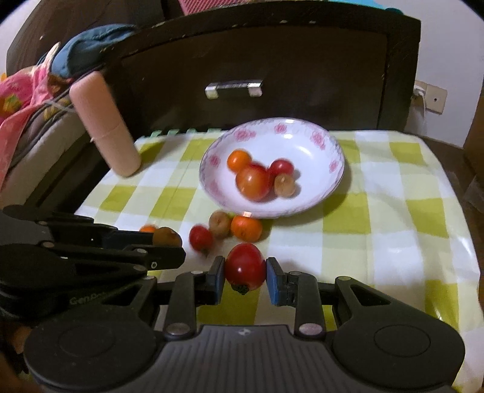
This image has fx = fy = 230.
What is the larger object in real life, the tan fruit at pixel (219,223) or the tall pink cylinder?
the tall pink cylinder
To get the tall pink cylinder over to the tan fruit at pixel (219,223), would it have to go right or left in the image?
right
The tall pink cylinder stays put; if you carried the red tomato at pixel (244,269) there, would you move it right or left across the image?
left
